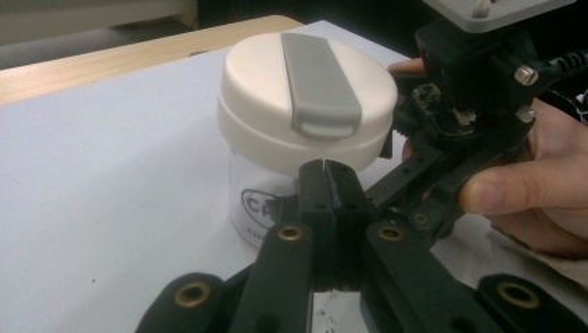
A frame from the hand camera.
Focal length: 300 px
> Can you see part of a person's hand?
Yes, part of a hand is visible on the right side.
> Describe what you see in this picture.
A clear jar with a white and grey lid stands on a white surface behind black gripper fingers, while a person's hand holds a black mechanical device on the right.
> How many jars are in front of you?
Just one.
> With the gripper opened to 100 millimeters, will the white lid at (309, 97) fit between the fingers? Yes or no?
yes
